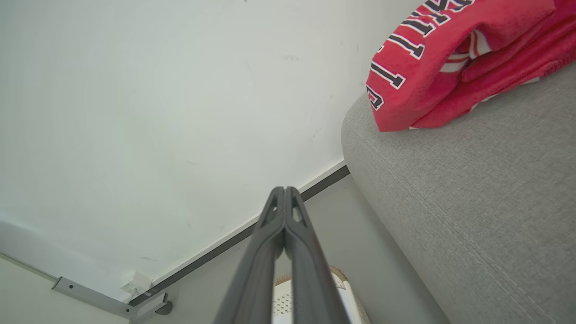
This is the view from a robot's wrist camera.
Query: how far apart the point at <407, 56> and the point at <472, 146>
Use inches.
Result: 4.1
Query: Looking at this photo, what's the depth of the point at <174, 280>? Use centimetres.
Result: 97.8
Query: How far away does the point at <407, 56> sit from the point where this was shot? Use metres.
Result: 0.206
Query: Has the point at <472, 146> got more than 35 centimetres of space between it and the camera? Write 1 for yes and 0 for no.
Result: 0
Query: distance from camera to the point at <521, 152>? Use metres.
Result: 0.168
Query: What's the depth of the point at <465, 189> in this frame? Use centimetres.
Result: 19.1
